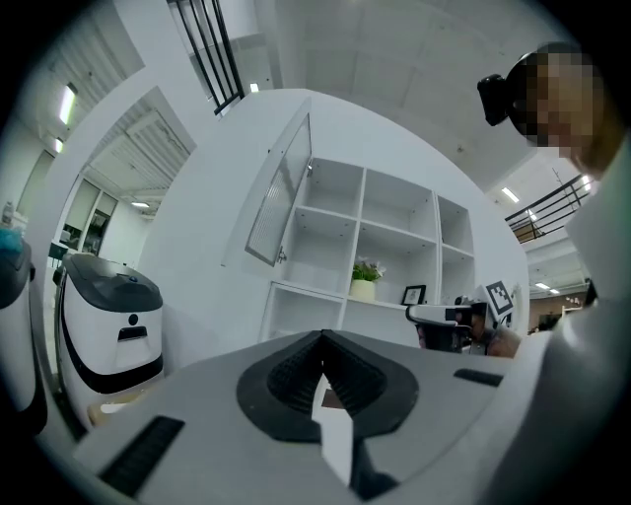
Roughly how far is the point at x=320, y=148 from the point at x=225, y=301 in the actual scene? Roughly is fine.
The distance is about 1270 mm.
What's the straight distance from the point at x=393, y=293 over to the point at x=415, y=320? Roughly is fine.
Estimated: 621 mm.
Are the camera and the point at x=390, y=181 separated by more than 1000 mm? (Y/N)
N
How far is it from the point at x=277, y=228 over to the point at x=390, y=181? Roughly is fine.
The distance is about 651 mm.
